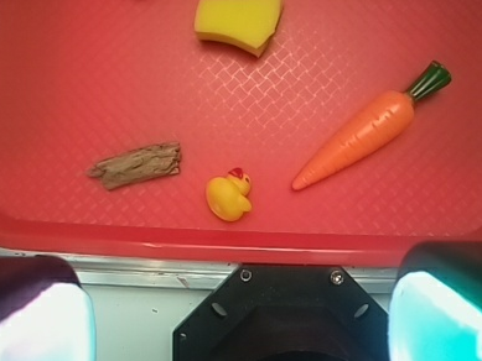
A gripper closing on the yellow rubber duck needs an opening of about 30 mm.
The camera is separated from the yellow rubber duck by 283 mm.
